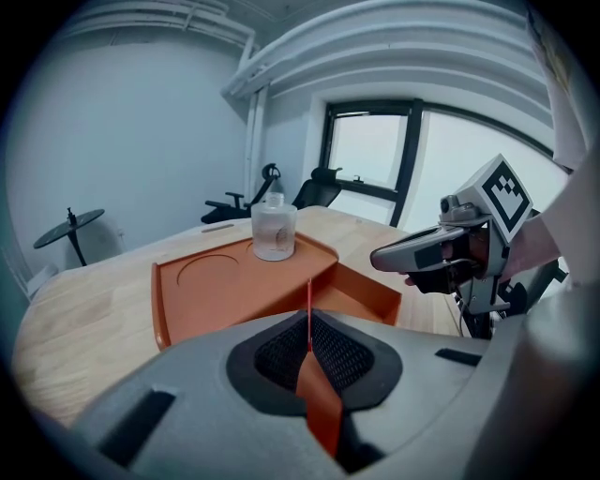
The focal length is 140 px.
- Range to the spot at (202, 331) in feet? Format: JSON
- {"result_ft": 0.3}
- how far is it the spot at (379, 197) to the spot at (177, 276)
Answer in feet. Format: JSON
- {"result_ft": 4.8}
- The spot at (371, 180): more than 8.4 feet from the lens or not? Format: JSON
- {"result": false}
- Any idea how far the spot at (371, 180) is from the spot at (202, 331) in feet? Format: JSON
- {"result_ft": 5.0}
